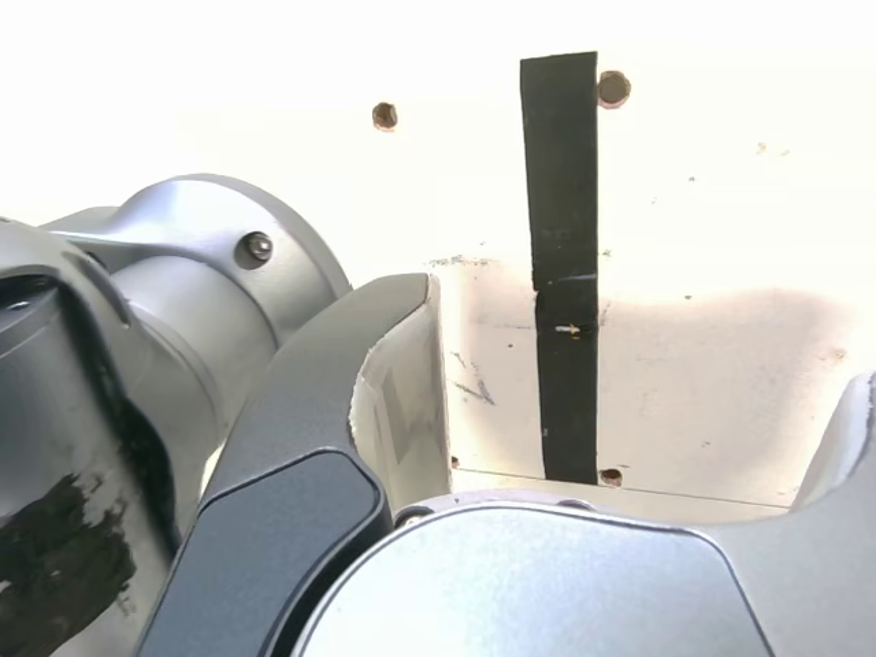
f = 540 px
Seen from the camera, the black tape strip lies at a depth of 14.2 cm.
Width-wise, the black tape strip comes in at 1.9 cm.
